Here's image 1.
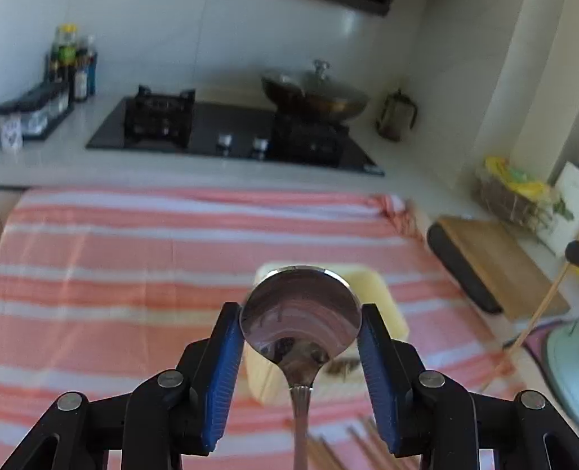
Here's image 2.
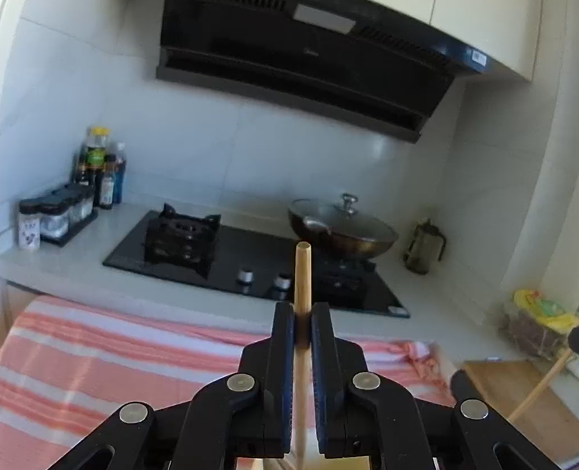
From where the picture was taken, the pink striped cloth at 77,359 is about 19.0 in away.
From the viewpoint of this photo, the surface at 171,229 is 34.7 in away.
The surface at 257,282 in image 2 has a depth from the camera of 32.6 in.
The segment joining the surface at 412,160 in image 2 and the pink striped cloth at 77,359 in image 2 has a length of 47.2 in.
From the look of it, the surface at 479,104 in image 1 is 33.8 in from the camera.
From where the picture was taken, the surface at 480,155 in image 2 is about 40.1 in away.
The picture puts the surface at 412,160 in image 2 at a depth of 47.7 in.
